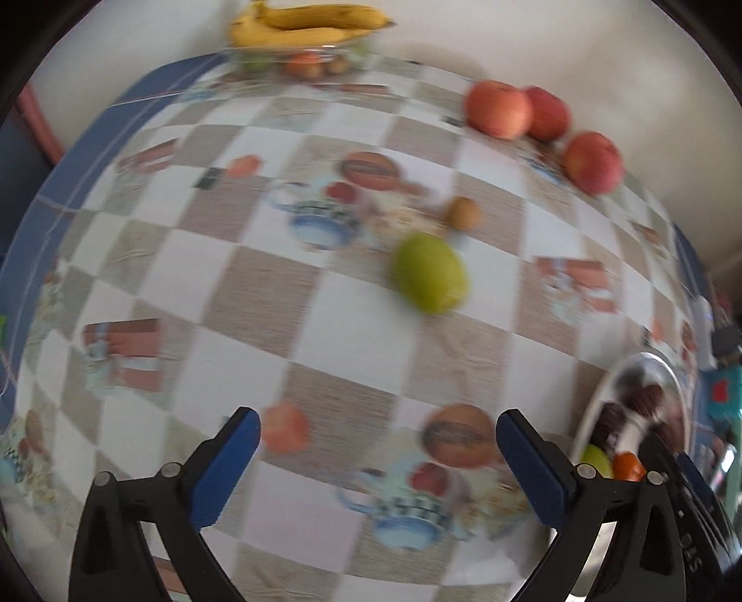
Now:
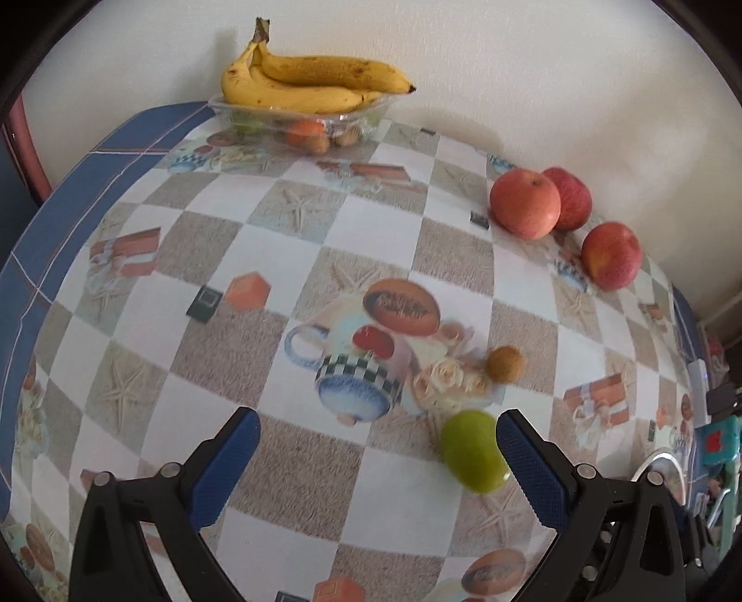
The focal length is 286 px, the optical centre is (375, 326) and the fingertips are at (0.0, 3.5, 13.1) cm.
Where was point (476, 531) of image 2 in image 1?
[432, 371]
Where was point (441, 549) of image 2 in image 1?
[393, 384]
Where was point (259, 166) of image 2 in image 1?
[262, 90]
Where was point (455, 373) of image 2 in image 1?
[415, 220]
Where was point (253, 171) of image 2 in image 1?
[256, 94]
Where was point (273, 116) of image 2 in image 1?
[273, 52]
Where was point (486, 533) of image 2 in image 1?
[445, 377]
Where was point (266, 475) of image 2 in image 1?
[237, 293]
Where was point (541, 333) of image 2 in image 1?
[507, 203]
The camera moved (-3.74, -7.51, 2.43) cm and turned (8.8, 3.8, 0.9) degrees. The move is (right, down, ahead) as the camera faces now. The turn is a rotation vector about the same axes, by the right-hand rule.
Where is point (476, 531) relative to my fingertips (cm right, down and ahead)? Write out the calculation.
Same point in image 1: (432, 371)
Lens distortion: too large to triangulate
Estimated depth ≈ 13.5 cm
Right of the camera ≈ 6.2 cm
Down from the camera ≈ 12.7 cm
From the fingertips = (right, down, depth) − fingertips = (6.2, 12.7, 13.5) − (0.0, 3.5, 13.1) = (6.2, 9.2, 0.4) cm
Is that point where the fingertips would close? no
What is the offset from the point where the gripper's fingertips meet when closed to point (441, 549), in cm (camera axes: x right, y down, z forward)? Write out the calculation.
Same point in image 1: (393, 384)
Lens distortion: too large to triangulate
Estimated depth ≈ 12.8 cm
Right of the camera ≈ 3.9 cm
Down from the camera ≈ 13.3 cm
From the fingertips = (right, down, depth) − fingertips = (3.9, 13.3, 12.8) − (0.0, 3.5, 13.1) = (3.9, 9.8, -0.3) cm
Is that point where the fingertips would close? no
